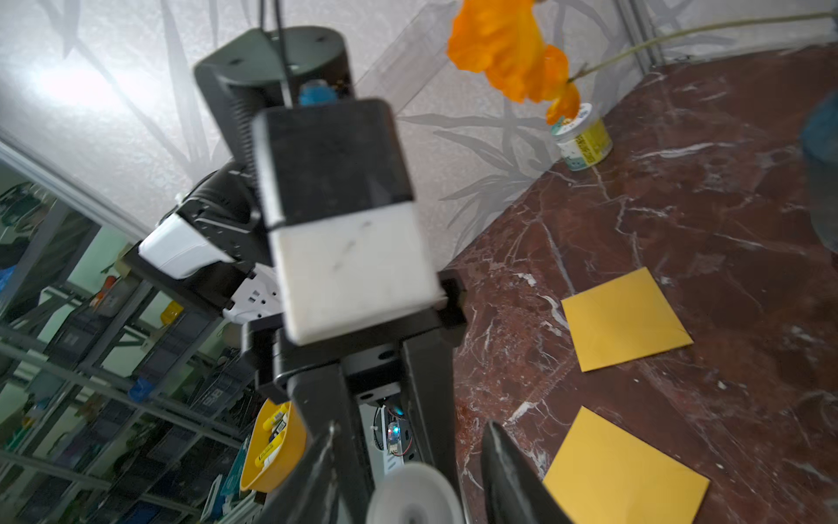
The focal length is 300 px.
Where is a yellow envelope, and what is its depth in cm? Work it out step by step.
Location: (624, 322)
Opposite edges: (614, 279), (637, 357)
Size in pixels = sqrt((637 - 614)**2 + (357 - 279)**2) = 81 px
Actual size ~ 10.3 cm
Distance = focal length * actual size / size in pixels = 300 * 10.3 / 81 = 38.1 cm
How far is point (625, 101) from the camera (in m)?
0.614
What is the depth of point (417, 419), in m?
0.119
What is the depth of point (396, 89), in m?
0.614
